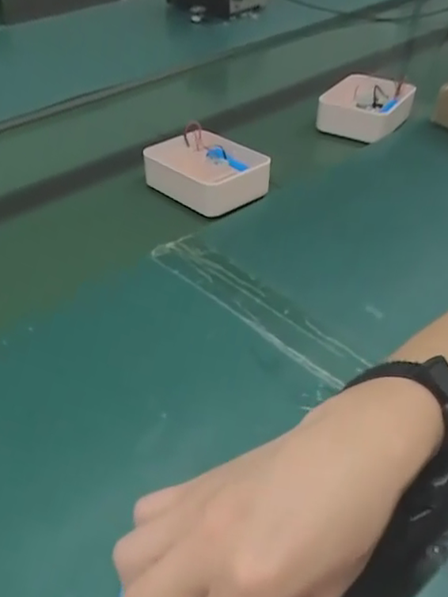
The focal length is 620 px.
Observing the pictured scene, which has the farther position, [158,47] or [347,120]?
[158,47]

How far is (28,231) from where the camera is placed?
23.78 inches

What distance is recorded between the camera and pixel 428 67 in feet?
3.901

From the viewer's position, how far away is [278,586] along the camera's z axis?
0.245 meters

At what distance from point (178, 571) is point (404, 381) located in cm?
15.1

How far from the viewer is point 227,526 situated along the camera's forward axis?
0.835 feet

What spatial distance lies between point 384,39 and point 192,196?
83.5cm

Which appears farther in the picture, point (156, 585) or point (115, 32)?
point (115, 32)

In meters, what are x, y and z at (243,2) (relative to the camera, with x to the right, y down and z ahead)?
(0.036, -0.572, 1.251)

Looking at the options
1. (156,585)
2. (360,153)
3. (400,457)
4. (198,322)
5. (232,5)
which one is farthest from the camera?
(232,5)

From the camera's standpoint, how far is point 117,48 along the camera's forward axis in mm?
1286

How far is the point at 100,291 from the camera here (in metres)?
0.554

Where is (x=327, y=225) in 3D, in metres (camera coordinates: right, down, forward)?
(0.116, -0.081, 0.714)

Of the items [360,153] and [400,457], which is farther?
[360,153]

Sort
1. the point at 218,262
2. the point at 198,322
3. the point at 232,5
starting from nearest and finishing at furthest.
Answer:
the point at 198,322, the point at 218,262, the point at 232,5

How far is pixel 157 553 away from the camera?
0.884 feet

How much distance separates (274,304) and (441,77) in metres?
0.873

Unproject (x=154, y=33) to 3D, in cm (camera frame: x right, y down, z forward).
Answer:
(-14.0, -52.6, 126.9)

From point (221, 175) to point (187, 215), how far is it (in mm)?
59

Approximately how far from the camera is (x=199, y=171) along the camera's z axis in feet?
2.229

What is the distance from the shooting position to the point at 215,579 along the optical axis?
246 mm

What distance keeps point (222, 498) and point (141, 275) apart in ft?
1.110

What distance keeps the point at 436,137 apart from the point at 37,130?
0.548 meters
